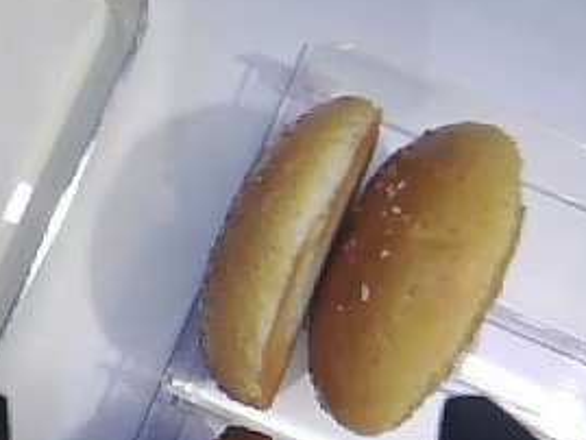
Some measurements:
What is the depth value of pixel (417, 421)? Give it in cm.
It's 36.1 cm away.

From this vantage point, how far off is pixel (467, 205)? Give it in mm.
Approximately 270 mm.

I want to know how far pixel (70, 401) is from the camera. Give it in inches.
Roughly 13.7 in.

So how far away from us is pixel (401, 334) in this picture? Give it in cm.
About 26.9 cm from the camera.

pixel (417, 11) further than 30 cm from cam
Yep

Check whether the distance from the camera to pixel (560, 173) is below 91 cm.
Yep

